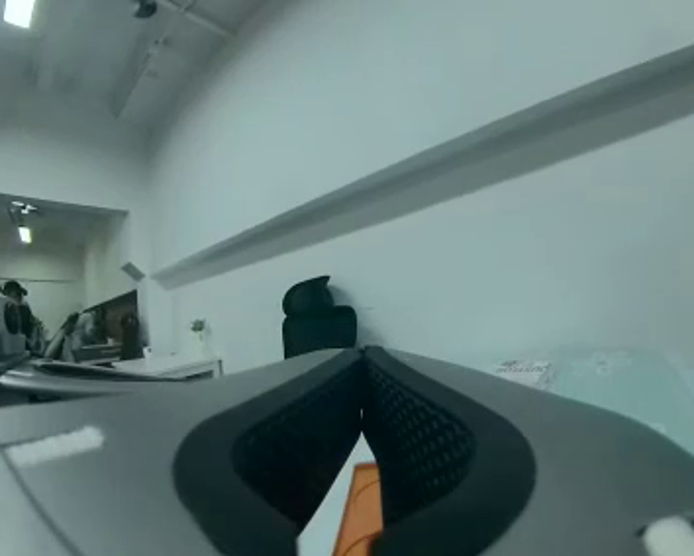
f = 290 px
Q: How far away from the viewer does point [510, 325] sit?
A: 35.4 in
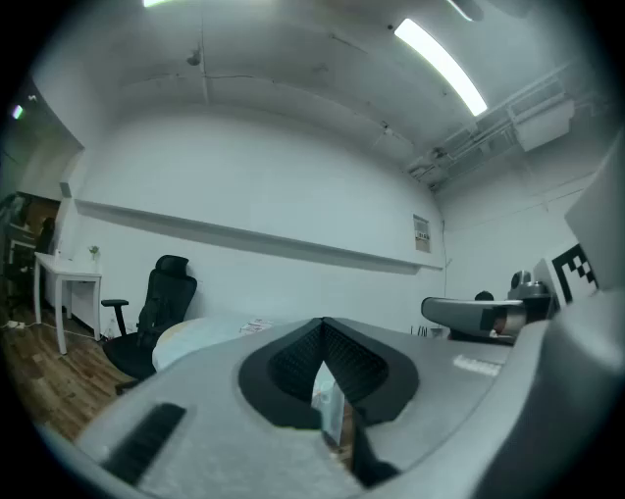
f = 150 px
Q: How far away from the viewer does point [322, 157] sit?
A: 60.5 in
